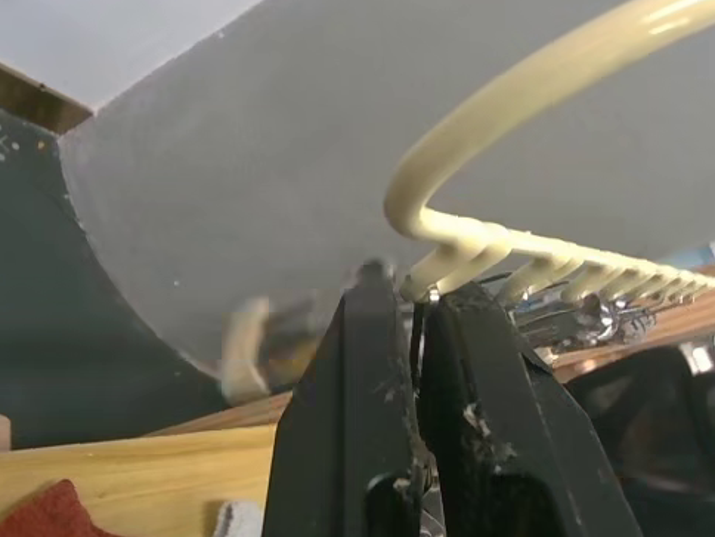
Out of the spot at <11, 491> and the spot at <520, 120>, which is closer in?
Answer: When the spot at <11, 491> and the spot at <520, 120> are compared by distance to the camera, the closer is the spot at <520, 120>.
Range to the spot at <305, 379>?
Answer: The spot at <305, 379> sits 7.3 centimeters from the camera.
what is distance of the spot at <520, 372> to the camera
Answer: Measured from the camera, the spot at <520, 372> is 7.0 centimeters away.
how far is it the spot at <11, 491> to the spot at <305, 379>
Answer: The segment joining the spot at <11, 491> and the spot at <305, 379> has a length of 23.6 centimeters.
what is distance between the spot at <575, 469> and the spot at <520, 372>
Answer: Measured point to point, the spot at <575, 469> and the spot at <520, 372> are 1.3 centimeters apart.
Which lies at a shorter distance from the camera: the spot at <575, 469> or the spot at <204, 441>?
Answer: Between the spot at <575, 469> and the spot at <204, 441>, the one closer to the camera is the spot at <575, 469>.
